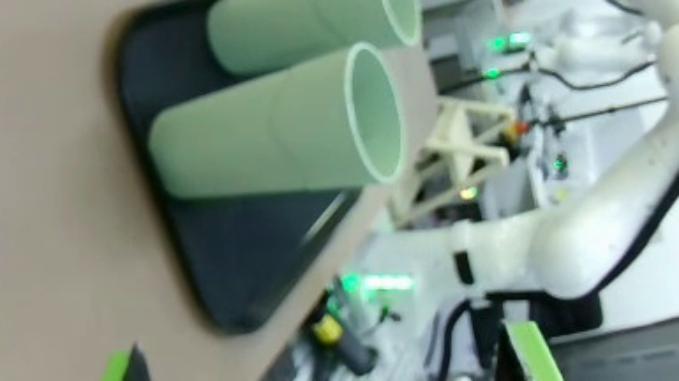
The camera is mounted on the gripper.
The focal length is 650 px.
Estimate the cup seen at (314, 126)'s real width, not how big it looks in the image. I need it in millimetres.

72 mm.

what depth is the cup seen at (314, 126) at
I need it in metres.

0.367 m.

